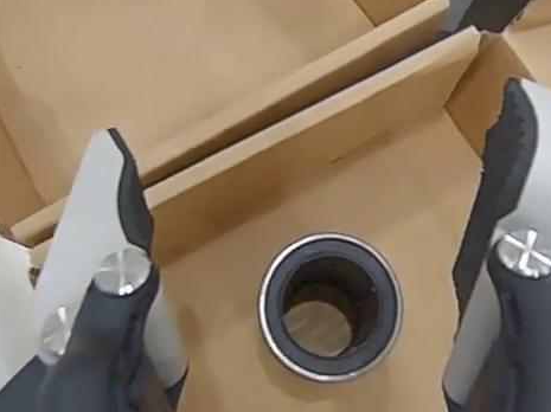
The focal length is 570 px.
Exceeds 0.1 metres in width: the bearing at (328,276)? Yes or no?
=> No.
